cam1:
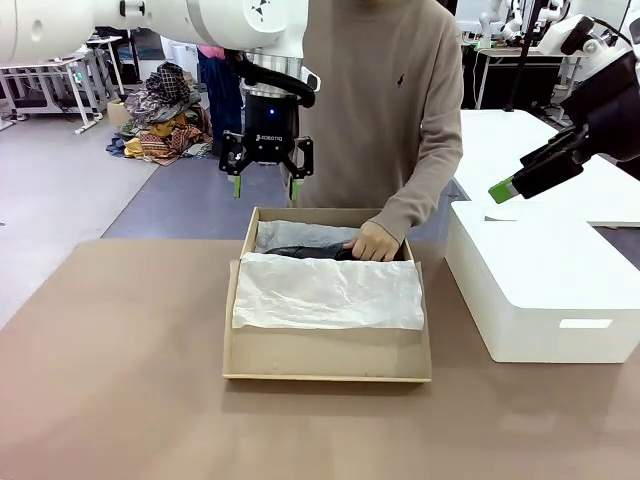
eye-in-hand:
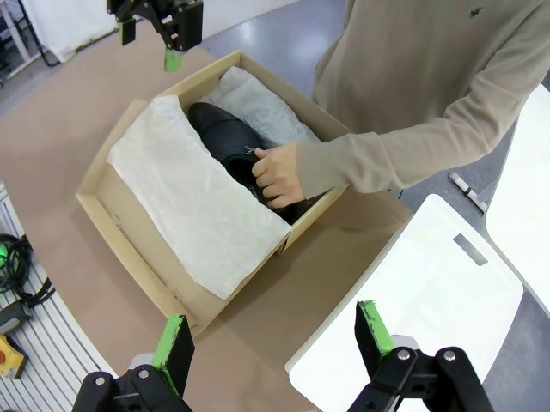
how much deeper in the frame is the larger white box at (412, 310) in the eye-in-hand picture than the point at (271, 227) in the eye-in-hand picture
It's 8.3 centimetres deeper.
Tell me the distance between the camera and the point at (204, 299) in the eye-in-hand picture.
The point at (204, 299) in the eye-in-hand picture sits about 48.3 centimetres away.
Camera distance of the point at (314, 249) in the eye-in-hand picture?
Close to 53.6 centimetres.
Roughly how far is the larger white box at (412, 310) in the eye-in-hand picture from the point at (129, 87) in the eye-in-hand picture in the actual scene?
77.1 centimetres
